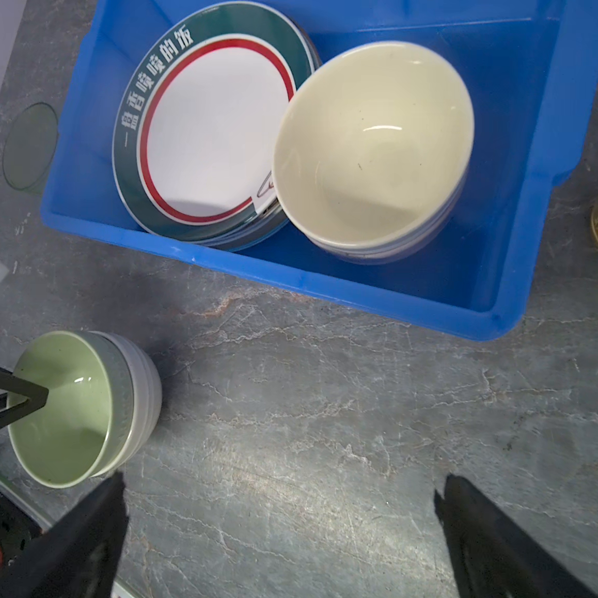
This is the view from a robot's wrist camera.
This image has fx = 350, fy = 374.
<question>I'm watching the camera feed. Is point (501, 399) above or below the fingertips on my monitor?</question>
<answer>Point (501, 399) appears above the fingertips in the image.</answer>
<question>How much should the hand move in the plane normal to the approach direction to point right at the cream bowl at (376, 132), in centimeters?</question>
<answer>Aligning the claw with the cream bowl at (376, 132) in the end effector's frame takes 6.3 cm right and 7.6 cm up.</answer>
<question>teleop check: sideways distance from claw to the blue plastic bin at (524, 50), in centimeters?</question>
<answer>Around 17.9 cm right.</answer>
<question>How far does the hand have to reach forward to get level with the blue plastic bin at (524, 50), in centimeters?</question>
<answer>The blue plastic bin at (524, 50) is 24.0 cm ahead.</answer>
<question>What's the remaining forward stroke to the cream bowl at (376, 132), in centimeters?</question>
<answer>Roughly 18.6 cm.</answer>
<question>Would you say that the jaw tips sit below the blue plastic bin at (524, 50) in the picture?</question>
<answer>Yes.</answer>
